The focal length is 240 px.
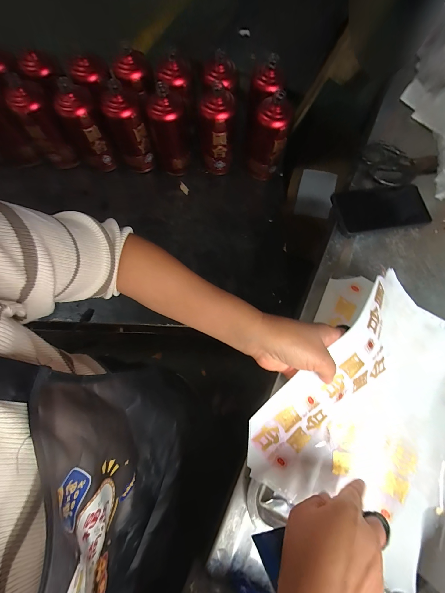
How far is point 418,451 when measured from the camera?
32.1cm

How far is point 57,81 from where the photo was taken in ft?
1.619

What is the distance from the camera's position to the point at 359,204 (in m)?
0.405

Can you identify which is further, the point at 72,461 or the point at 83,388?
the point at 83,388

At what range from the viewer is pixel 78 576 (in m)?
0.173

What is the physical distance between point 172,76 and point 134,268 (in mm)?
511

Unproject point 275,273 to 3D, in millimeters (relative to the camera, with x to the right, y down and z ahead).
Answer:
(125, -54, 568)

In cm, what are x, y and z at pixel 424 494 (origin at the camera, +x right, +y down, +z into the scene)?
(25.6, 25.0, 30.7)

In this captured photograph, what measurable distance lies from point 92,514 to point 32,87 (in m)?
0.756

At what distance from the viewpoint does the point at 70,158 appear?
61.0cm

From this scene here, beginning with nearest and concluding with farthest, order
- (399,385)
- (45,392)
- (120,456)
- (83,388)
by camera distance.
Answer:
(45,392), (83,388), (120,456), (399,385)

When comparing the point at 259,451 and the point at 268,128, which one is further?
the point at 268,128

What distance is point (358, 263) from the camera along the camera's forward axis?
1.281ft

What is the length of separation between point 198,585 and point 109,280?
34.6cm

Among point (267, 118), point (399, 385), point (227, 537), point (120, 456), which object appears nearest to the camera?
point (120, 456)

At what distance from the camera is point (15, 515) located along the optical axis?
154 mm

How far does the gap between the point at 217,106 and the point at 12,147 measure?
0.521 m

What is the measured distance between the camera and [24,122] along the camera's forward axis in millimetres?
530

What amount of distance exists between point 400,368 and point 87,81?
0.826 metres

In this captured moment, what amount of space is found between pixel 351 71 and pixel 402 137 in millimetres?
401

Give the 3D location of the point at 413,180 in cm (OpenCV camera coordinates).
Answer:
(33.6, -20.4, 42.7)

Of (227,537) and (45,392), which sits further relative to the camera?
(227,537)

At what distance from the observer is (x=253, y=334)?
9.34 inches
